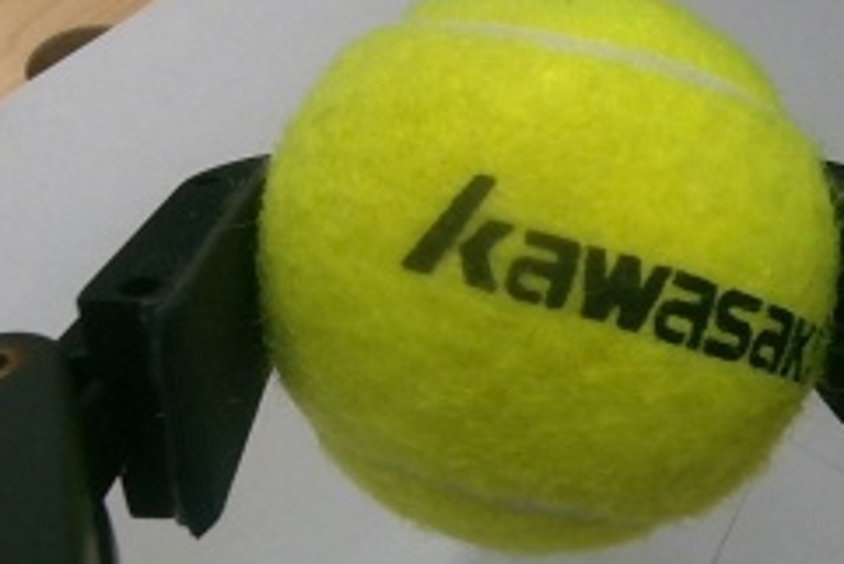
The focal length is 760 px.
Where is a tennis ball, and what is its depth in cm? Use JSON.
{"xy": [548, 257], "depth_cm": 7.5}
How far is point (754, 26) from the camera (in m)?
0.354
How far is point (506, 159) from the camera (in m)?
0.075
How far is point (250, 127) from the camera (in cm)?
29.1
